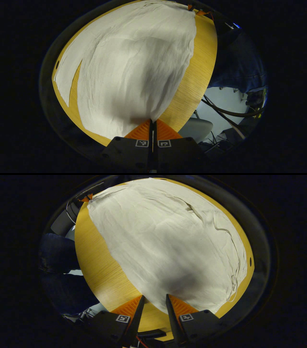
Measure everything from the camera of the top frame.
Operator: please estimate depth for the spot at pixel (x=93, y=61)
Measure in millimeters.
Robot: 120 mm
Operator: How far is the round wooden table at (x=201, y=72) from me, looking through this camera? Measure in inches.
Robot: 5.4 in
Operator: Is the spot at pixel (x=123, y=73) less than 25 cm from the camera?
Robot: Yes
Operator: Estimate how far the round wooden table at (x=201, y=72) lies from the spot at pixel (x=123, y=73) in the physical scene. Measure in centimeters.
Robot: 15.9 cm
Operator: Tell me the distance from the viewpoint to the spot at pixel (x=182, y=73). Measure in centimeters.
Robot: 13.2 cm
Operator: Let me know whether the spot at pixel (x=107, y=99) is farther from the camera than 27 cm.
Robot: No
